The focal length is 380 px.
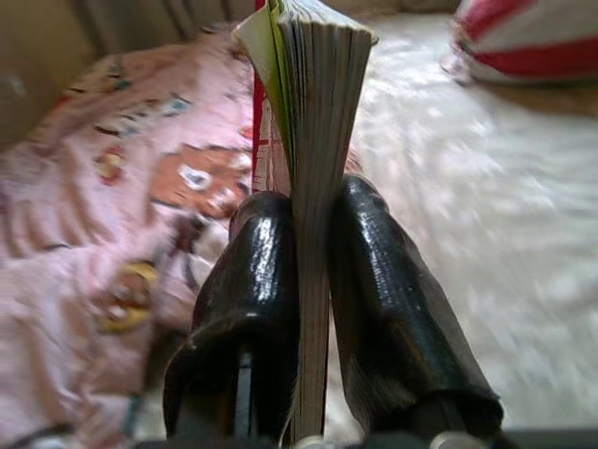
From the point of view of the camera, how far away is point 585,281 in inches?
14.71

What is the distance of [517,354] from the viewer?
12.98 inches

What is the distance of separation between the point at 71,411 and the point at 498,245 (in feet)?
1.503

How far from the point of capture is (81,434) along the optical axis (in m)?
0.308

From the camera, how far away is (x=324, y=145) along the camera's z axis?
0.257ft

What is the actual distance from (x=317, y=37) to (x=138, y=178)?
0.618 metres

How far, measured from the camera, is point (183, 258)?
1.298 ft

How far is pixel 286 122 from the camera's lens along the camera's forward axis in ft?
0.250

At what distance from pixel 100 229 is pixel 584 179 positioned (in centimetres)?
65.3

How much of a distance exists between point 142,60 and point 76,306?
0.896 metres

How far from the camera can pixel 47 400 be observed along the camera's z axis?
31.2 centimetres

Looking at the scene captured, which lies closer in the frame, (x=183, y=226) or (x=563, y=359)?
(x=563, y=359)

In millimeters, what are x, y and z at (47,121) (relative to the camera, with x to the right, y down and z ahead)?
(-586, -236, 877)

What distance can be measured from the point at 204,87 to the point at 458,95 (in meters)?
0.558

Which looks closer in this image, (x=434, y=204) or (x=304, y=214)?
(x=304, y=214)

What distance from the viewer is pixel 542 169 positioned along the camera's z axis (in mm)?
513

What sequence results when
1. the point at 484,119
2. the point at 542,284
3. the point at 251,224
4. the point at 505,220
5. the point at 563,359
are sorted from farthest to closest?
the point at 484,119
the point at 505,220
the point at 542,284
the point at 563,359
the point at 251,224

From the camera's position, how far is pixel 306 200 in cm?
8.2

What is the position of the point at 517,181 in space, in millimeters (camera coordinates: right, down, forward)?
(304, -55, 504)

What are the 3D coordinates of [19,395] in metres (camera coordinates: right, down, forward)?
(-0.227, 0.143, 0.308)

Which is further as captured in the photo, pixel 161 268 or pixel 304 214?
pixel 161 268

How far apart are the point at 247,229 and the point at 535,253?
1.441 feet

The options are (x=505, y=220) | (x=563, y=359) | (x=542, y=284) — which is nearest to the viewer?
(x=563, y=359)
